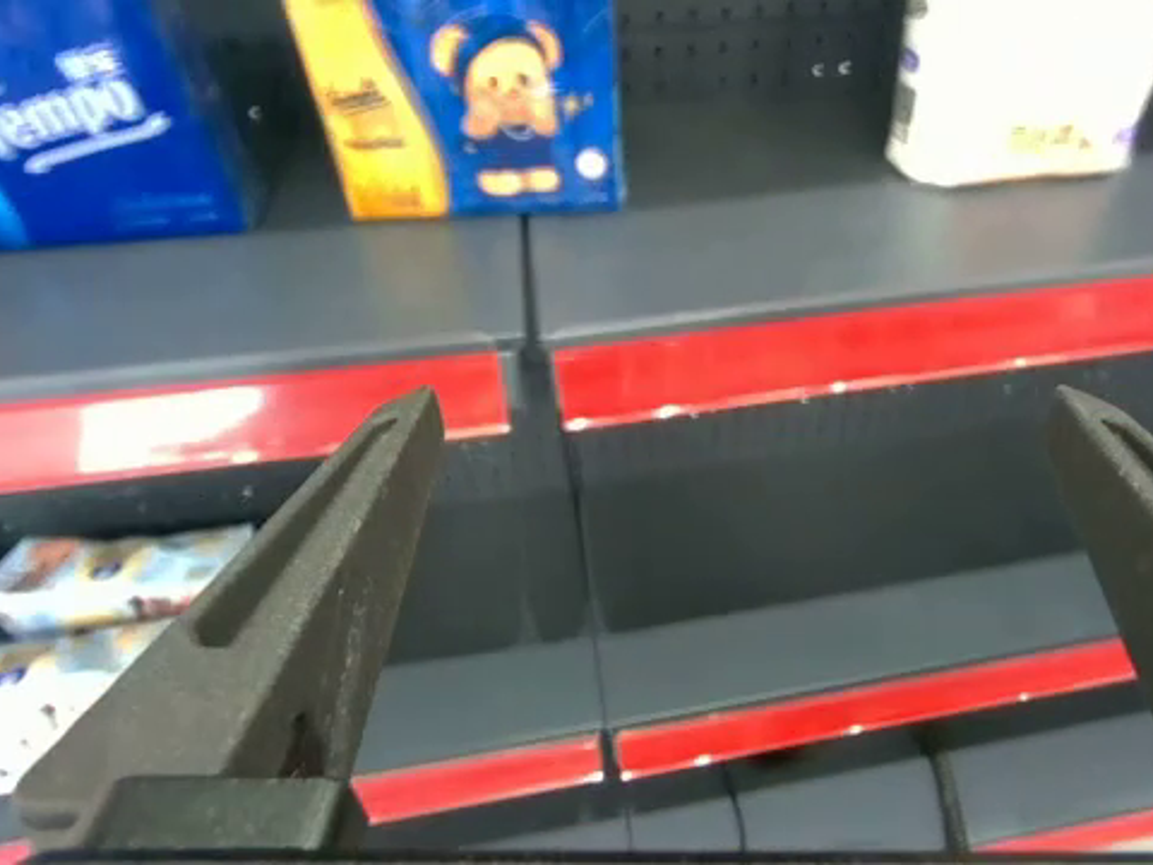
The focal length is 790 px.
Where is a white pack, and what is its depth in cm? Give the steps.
Position in the image: (1026, 90)
Edges: (897, 93), (1151, 93)
Size in the image = 1151 − 897 = 254 px
True size ≈ 15.3 cm
Distance from the camera = focal length × true size / size in the image = 790 × 15.3 / 254 = 47.6 cm
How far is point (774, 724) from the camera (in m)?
0.690
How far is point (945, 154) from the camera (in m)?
0.484
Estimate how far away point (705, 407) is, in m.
0.398
